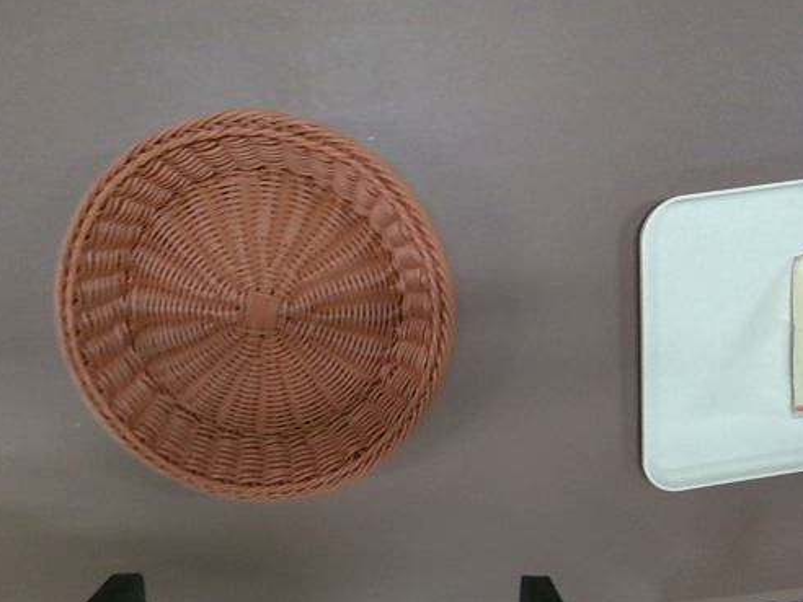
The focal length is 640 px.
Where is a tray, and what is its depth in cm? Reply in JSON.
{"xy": [718, 250], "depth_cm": 52.9}
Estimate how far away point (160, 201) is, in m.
0.475
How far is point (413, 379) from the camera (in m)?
0.499
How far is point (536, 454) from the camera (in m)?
0.576
